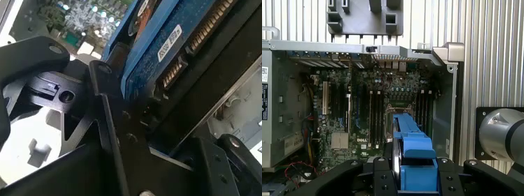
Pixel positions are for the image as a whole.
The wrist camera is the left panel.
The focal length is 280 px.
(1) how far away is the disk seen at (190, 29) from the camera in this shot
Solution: It's about 0.091 metres away.
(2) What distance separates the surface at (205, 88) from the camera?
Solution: Its depth is about 0.092 metres.
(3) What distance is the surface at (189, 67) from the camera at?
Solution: It's roughly 0.093 metres from the lens.
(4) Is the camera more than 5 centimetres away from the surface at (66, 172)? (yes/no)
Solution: yes
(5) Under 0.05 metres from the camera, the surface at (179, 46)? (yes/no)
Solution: no
